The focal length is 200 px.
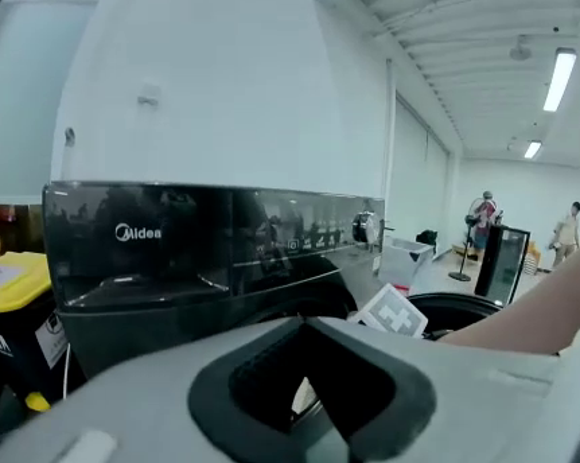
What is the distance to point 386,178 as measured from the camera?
1.750m

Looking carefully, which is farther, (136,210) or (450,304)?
(450,304)

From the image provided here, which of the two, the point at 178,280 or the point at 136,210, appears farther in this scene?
the point at 178,280

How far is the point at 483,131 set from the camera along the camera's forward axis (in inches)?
104.06

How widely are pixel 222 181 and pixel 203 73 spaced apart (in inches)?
20.35

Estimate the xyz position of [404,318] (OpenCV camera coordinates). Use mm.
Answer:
(114, 89, 179)

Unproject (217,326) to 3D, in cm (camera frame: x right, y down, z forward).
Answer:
(-9.1, 11.9, 23.8)

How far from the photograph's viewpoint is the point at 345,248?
1.163 feet

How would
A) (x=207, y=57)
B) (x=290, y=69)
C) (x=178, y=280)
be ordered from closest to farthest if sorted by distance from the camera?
(x=178, y=280) < (x=207, y=57) < (x=290, y=69)

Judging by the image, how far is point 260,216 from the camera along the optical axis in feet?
0.801

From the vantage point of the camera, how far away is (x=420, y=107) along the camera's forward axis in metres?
2.256

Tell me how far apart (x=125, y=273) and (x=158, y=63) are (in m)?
0.957

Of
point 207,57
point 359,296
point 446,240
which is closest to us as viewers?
point 359,296

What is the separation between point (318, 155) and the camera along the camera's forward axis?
1234 millimetres

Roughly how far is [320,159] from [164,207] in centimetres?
120.3

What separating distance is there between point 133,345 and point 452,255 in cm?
528.3

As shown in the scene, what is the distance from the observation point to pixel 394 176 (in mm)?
2141

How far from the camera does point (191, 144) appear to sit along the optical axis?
800 millimetres

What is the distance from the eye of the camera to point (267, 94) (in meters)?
0.942

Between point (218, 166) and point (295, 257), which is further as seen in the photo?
point (218, 166)

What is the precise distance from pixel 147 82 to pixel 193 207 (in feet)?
2.867

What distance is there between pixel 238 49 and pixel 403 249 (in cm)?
160.0

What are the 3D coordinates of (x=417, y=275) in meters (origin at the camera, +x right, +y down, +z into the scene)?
(0.926, 0.332, 1.312)
